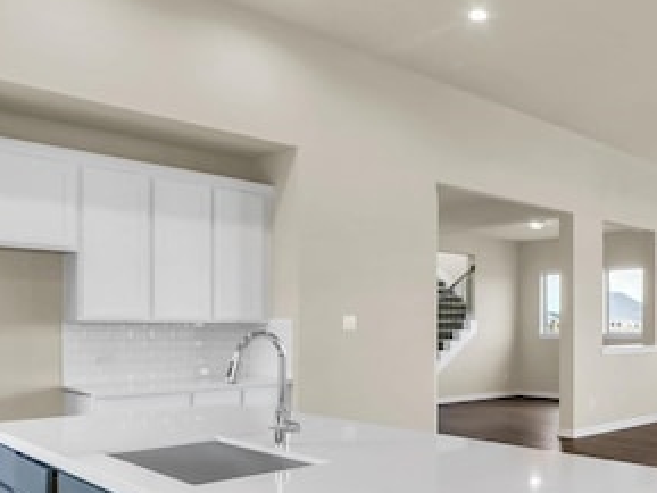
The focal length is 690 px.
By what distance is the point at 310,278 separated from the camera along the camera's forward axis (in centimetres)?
530

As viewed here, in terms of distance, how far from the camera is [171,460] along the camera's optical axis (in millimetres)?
2224

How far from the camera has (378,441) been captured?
2291mm

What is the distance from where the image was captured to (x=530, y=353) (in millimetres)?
11887

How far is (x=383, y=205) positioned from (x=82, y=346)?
239cm

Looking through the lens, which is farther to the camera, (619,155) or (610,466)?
(619,155)

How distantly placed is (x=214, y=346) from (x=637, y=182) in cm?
554

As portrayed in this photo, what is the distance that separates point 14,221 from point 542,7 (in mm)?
3529

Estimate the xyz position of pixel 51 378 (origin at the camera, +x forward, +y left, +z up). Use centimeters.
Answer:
(493, 174, -89)

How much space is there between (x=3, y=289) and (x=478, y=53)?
145 inches

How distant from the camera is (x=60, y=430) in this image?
2716mm

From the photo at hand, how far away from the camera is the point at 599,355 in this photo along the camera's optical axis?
24.2 feet

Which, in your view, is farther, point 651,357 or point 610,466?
point 651,357

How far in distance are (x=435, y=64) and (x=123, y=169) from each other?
8.28 ft

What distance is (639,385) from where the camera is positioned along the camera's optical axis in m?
7.87

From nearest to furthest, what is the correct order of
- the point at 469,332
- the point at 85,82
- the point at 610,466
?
the point at 610,466, the point at 85,82, the point at 469,332

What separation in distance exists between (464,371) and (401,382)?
593 cm

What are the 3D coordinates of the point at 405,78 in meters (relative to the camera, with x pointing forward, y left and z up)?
(5.95, -0.68, 1.39)

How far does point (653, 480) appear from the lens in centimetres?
156

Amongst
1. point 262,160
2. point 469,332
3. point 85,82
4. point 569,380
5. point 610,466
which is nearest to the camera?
point 610,466

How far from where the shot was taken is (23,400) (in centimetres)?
483

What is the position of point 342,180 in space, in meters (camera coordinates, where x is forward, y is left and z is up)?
(5.50, -0.14, 0.49)
